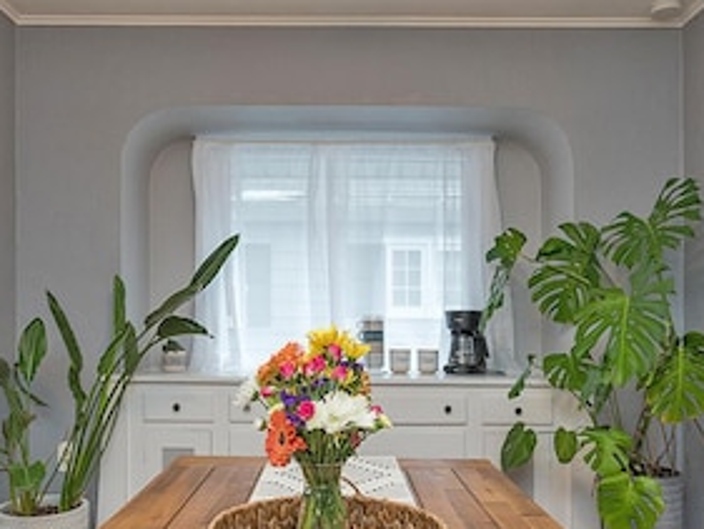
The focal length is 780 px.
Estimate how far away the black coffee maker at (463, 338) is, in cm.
388.5
